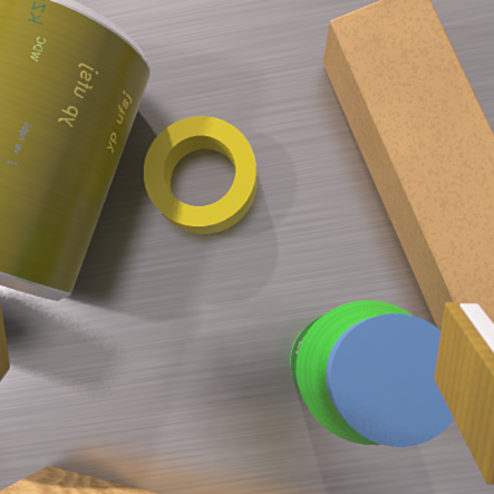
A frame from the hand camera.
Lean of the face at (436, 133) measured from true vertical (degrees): 90 deg
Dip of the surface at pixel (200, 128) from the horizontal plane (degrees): 0 deg
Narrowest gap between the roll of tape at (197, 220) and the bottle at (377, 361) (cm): 6 cm
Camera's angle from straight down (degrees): 9 deg
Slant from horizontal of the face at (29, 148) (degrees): 29 deg
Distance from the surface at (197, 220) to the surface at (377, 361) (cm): 14 cm
